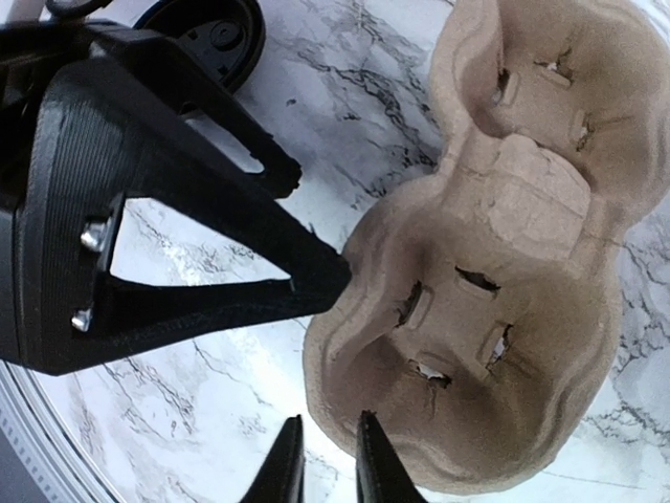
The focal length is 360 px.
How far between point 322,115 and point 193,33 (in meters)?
0.10

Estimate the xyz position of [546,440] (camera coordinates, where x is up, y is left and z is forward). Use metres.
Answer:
(-0.068, -0.078, 0.099)

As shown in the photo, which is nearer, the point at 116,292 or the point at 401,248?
the point at 116,292

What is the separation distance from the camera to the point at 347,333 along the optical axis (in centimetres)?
11.4

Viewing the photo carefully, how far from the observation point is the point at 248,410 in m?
0.18

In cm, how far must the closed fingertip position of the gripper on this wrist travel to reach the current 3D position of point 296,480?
2.4

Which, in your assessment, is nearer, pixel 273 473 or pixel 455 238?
pixel 273 473

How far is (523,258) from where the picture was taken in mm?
112

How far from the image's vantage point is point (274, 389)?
0.571ft

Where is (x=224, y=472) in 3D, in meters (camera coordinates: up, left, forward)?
(-0.132, 0.060, 0.180)

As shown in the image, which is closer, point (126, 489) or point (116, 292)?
point (116, 292)

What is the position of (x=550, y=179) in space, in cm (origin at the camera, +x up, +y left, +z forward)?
(2.2, -7.0, 9.8)

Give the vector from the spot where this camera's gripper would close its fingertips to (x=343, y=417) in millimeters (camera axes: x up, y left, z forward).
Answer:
(-5, -5, 19)

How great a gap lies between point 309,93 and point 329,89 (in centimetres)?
1.0

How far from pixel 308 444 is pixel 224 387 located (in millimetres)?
54

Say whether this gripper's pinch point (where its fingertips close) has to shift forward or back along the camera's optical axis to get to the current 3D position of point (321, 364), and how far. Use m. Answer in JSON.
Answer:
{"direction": "forward", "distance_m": 0.020}

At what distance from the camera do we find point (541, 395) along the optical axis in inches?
4.31

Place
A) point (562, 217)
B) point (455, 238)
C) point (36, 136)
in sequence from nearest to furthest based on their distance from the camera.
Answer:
point (36, 136), point (562, 217), point (455, 238)

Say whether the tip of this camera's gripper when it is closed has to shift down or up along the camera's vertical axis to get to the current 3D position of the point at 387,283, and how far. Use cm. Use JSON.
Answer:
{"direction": "up", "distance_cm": 4.1}

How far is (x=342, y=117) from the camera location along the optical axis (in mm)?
168

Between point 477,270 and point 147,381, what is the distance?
19.0cm

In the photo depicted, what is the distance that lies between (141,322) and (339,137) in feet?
0.42

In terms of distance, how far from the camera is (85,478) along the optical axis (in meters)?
0.21

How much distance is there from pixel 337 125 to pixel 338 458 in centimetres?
17.0

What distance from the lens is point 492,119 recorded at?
13.7 centimetres

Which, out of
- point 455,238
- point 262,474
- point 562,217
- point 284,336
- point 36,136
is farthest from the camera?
point 284,336

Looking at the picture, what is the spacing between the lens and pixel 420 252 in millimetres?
132
